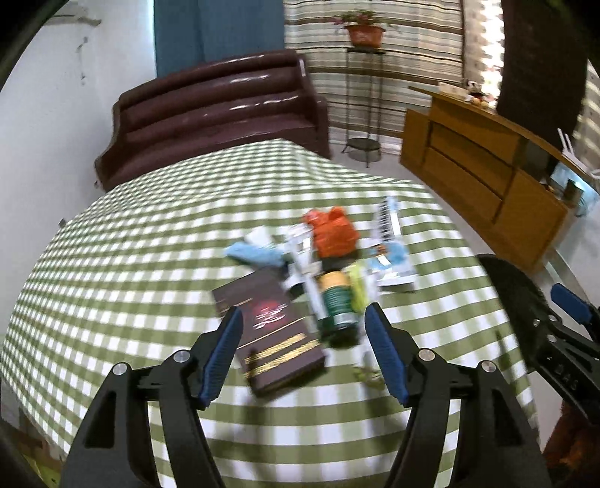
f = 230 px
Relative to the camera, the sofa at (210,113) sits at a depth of 61 inches.
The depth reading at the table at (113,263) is 9 inches.
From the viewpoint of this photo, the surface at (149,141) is 59 inches away.
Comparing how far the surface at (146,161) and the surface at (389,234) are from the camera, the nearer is the surface at (389,234).
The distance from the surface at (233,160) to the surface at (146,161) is 54 inches.
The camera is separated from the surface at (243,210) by 11 inches.
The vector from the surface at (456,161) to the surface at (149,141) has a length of 91 inches.
